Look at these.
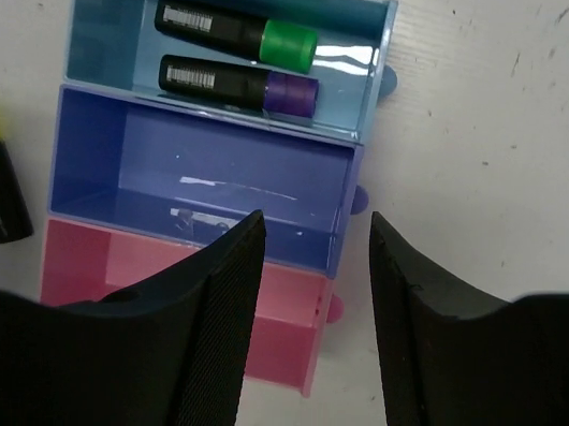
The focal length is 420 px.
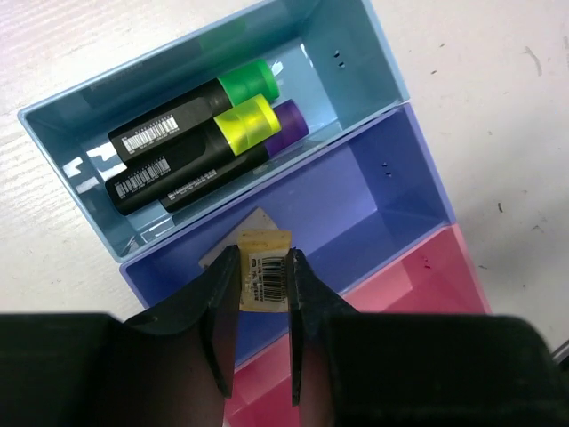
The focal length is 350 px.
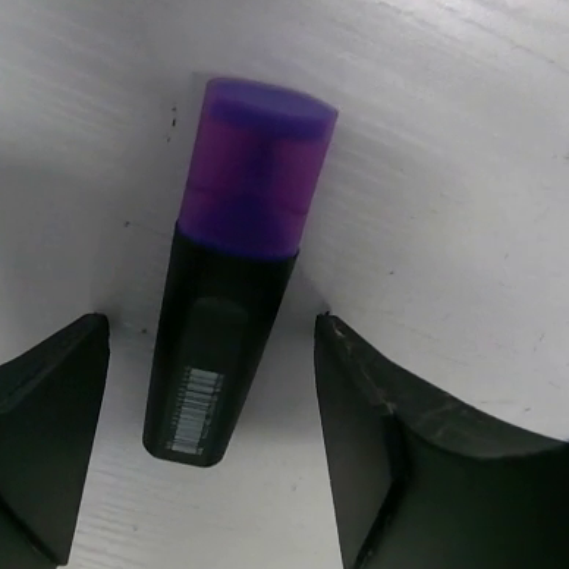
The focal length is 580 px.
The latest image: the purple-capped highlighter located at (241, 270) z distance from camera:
0.120 m
